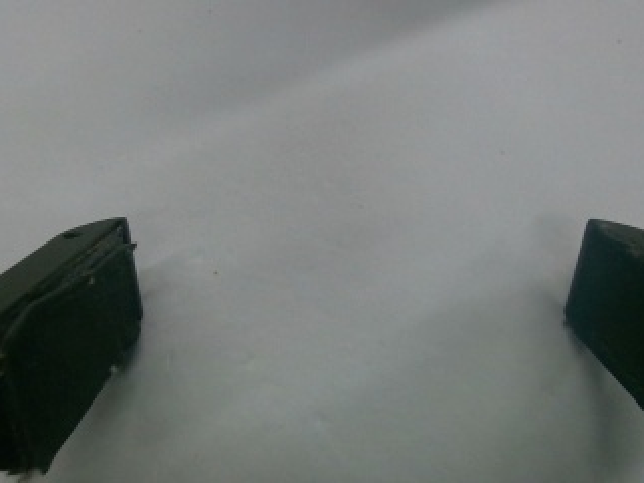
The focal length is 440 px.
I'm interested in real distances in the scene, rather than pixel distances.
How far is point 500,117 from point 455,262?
4.5 centimetres

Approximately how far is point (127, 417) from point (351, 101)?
94 millimetres

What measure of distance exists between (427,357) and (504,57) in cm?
9.1

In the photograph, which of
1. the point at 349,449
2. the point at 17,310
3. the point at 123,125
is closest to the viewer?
the point at 17,310

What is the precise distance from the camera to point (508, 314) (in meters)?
0.098

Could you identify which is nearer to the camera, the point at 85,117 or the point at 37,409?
the point at 37,409

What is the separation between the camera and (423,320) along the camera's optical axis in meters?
0.098

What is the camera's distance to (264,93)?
122mm

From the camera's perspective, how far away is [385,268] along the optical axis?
102 mm

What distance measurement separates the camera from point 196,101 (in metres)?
0.121

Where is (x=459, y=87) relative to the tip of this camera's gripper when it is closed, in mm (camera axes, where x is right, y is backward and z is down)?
(33, -15, -39)

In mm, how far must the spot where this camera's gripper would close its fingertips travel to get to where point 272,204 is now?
19

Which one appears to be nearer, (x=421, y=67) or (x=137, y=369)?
(x=137, y=369)

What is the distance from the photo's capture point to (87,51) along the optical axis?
12.8 centimetres

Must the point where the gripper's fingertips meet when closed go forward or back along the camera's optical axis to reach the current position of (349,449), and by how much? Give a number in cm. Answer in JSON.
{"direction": "back", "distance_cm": 1.9}

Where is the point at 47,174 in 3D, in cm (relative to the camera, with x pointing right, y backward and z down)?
(-7.1, -11.2, -1.7)

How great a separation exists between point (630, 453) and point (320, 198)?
8.2cm

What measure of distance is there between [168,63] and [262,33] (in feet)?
0.095

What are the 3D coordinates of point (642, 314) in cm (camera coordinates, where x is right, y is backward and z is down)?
(5.2, -7.0, 1.2)

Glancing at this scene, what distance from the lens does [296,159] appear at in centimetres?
11.3

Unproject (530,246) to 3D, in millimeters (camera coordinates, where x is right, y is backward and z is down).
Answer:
(50, -104, 1)

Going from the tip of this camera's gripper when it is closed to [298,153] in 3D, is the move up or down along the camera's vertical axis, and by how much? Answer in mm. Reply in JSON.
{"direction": "up", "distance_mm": 18}

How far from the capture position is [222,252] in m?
0.104

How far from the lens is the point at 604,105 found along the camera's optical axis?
0.120m

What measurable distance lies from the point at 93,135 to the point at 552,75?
12.9 cm

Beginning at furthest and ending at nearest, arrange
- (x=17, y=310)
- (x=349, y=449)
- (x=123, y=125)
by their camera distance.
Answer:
(x=123, y=125), (x=349, y=449), (x=17, y=310)

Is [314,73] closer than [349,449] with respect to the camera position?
No
